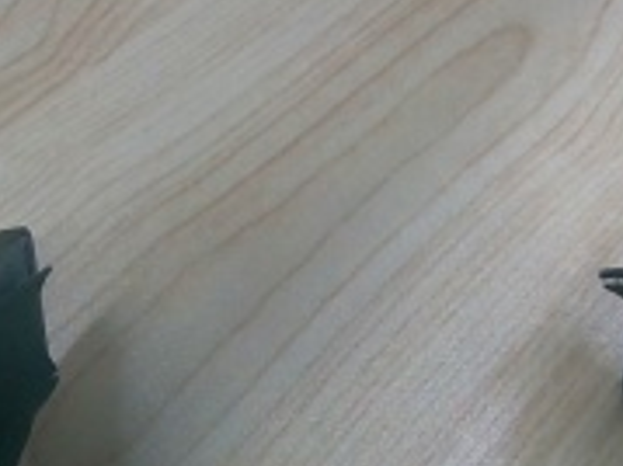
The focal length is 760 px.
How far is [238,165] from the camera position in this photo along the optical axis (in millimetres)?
119

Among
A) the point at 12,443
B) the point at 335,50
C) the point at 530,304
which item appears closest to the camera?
the point at 12,443

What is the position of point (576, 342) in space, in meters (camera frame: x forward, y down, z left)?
(0.107, 0.016, -0.037)

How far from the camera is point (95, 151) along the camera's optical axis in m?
0.119

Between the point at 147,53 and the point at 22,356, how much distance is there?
0.202 ft

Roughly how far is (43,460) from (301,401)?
0.115 feet

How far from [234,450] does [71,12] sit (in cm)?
8.1

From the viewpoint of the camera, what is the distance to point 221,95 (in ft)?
0.409

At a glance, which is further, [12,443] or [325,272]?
[325,272]

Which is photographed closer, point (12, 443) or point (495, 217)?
point (12, 443)

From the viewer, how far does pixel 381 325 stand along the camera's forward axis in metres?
0.107

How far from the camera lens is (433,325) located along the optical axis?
10.7cm

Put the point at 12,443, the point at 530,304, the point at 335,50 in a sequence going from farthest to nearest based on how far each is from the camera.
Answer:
the point at 335,50 > the point at 530,304 > the point at 12,443

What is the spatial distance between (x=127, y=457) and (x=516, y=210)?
6.8 cm

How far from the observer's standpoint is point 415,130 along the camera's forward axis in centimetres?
12.3

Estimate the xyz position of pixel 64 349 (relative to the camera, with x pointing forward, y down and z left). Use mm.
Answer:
(103, 16, 35)

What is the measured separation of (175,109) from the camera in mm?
123

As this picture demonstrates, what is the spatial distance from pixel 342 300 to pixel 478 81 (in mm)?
46

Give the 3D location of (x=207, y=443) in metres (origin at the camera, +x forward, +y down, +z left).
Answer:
(0.098, 0.028, 0.014)

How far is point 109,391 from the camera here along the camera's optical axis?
3.97 inches

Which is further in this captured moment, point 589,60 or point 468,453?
point 589,60

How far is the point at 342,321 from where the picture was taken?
0.107 m

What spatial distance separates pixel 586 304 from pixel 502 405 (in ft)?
0.067
